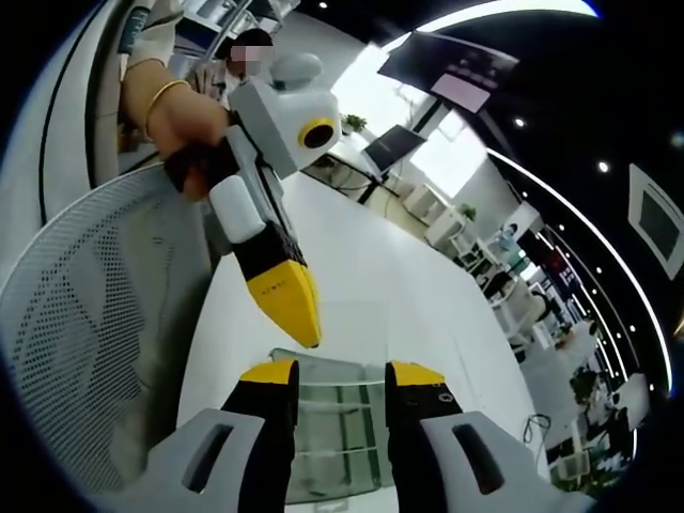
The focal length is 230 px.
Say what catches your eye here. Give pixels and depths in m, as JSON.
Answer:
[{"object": "box", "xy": [332, 418], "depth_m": 0.222}]

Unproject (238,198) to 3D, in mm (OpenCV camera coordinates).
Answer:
(-46, -28, 91)

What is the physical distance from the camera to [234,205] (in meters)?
0.090

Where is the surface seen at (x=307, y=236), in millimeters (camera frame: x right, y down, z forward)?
(-74, -50, 461)

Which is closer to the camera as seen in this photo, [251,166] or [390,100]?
[251,166]

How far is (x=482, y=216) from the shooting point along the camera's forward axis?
5186mm

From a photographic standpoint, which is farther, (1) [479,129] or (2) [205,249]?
(1) [479,129]

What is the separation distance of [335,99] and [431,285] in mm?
645

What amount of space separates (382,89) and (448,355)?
15.790 ft

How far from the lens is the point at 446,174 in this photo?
4.673 meters

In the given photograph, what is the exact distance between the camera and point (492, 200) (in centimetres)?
494.2

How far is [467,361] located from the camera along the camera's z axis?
485 mm

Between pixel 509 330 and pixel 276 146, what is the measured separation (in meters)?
2.215

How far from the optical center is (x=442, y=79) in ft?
1.915

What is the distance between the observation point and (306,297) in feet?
0.335

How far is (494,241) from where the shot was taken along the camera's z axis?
347.4cm

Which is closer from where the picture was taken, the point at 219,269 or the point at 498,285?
the point at 219,269

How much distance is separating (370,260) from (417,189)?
4.628m
